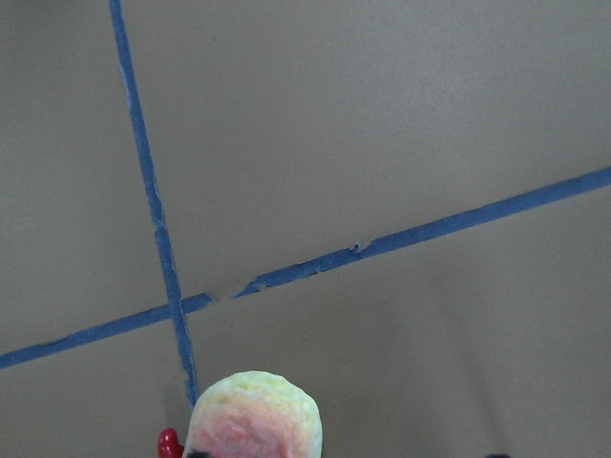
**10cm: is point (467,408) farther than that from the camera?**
yes

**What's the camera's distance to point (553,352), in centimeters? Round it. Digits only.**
25

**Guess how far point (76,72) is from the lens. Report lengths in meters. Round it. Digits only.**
0.36

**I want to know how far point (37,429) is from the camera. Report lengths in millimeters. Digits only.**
309

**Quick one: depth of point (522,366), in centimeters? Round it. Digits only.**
25

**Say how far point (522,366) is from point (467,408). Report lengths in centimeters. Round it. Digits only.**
4

